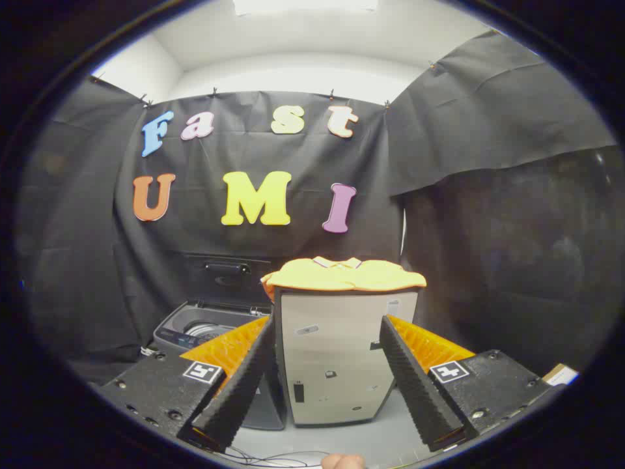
In this image, the depth of the white cabinet at x=340, y=355 is roughly 48.7 centimeters.
The folded yellow shirt at x=345, y=275 has a depth from the camera of 54.5 centimeters.
From the camera's viewpoint, the closer of the grey top-loading washing machine at x=204, y=329 and pixel x=425, y=357 is pixel x=425, y=357.
